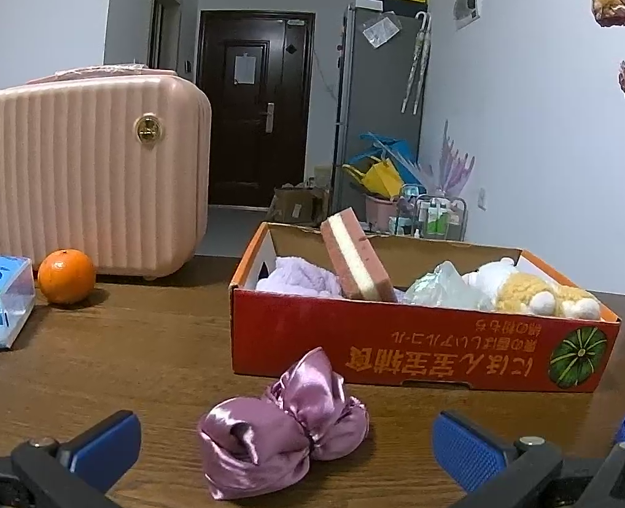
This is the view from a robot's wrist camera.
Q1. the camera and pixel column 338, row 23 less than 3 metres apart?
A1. no

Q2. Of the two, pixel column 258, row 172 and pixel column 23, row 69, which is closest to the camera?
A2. pixel column 23, row 69

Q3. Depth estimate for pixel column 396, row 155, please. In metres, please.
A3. around 2.42 metres

